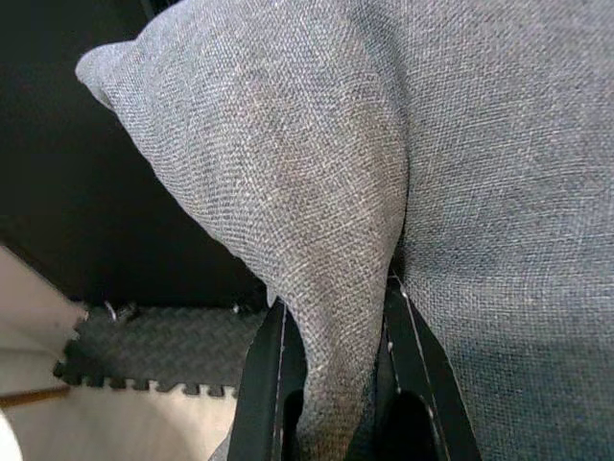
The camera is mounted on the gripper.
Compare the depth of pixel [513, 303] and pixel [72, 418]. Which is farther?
Pixel [72, 418]

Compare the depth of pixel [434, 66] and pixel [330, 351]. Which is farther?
Pixel [434, 66]

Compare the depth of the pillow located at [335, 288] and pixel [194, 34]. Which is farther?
Pixel [194, 34]

